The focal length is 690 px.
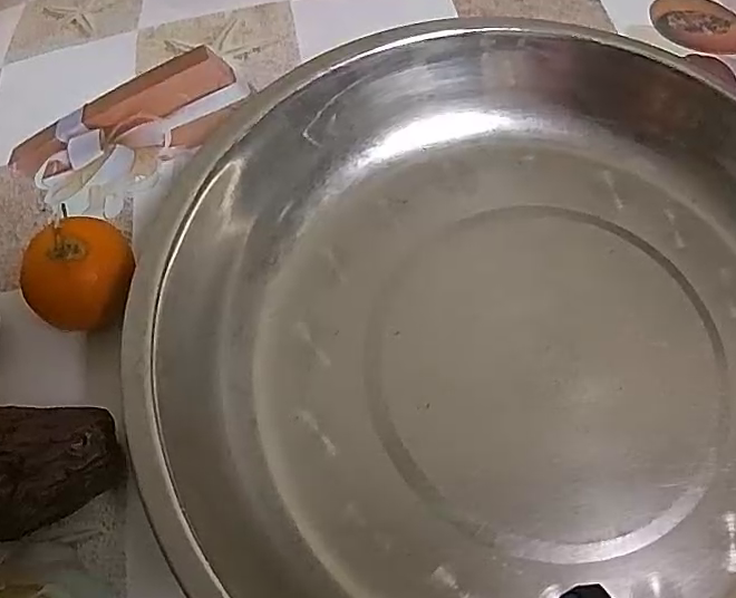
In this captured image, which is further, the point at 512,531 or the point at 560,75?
the point at 560,75

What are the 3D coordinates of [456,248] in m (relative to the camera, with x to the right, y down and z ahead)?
(0.028, -0.016, 0.216)

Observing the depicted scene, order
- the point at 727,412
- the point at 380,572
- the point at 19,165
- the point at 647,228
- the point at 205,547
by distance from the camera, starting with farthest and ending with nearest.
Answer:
the point at 19,165, the point at 647,228, the point at 727,412, the point at 380,572, the point at 205,547

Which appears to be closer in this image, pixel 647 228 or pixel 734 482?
pixel 734 482

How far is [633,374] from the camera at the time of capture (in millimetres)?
194

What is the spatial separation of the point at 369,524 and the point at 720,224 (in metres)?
0.157

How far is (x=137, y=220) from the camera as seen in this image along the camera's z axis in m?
0.228

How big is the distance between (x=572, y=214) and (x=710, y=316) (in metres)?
0.056

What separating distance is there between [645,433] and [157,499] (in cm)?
13.5

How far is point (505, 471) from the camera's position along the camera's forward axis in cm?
18.1

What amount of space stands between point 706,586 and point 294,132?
18.2 centimetres

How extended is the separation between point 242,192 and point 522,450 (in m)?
0.110

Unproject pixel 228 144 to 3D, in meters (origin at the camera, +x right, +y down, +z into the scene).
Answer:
(-0.041, -0.047, 0.200)

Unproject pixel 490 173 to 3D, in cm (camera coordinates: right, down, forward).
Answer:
(4.2, -4.3, 23.0)

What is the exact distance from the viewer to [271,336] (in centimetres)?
19.9

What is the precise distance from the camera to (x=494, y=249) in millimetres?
216

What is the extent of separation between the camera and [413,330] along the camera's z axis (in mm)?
202

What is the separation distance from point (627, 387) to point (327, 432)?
8.9cm

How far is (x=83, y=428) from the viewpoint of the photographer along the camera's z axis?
0.169 meters

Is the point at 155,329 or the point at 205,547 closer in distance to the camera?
the point at 205,547

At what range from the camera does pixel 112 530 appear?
0.173m

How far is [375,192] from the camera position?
0.227 meters

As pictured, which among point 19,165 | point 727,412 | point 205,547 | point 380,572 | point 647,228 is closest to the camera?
point 205,547
